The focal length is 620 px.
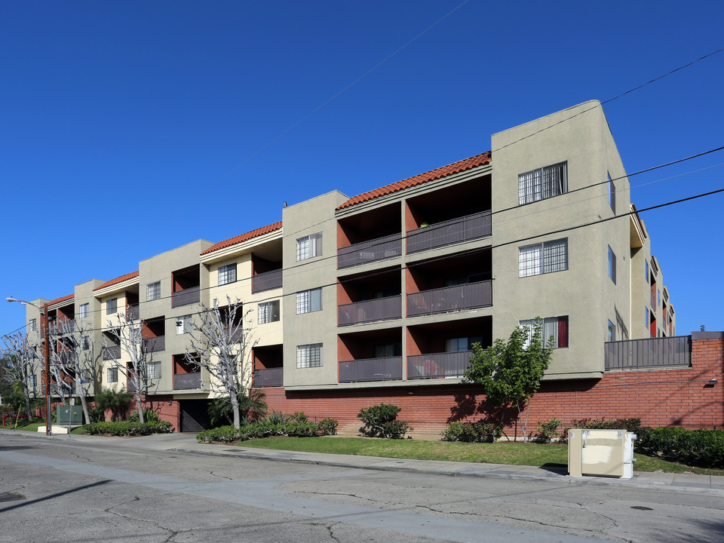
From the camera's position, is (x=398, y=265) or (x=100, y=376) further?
(x=100, y=376)

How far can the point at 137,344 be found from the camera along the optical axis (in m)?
40.3

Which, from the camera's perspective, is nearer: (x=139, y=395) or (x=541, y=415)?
(x=541, y=415)

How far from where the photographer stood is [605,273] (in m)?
23.0

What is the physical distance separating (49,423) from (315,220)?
23554mm

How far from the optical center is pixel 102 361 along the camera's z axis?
47.5 metres

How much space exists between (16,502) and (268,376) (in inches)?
836

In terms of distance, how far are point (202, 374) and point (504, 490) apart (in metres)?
26.0

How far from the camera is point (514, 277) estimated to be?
24.4m

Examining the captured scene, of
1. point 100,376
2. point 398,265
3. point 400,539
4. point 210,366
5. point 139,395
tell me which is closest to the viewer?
point 400,539

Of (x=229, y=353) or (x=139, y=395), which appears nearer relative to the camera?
(x=229, y=353)

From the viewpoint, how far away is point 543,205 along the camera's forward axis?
23.8 m

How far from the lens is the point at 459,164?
27.4 m

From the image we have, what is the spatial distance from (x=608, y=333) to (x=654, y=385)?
262 centimetres

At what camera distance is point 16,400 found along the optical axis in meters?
56.4

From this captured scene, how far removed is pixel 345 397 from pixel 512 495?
673 inches

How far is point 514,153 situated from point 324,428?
49.8 ft

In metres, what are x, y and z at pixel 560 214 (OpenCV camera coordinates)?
(7.36, -2.11, 23.21)

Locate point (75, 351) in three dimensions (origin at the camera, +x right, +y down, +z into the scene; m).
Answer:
(-21.99, 6.15, 47.35)

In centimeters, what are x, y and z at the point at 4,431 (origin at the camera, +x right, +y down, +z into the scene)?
(-2778, 1238, 4788)

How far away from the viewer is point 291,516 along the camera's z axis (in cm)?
1061

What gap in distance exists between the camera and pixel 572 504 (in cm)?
1202

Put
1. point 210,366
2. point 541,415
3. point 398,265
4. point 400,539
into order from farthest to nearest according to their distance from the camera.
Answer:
point 210,366, point 398,265, point 541,415, point 400,539
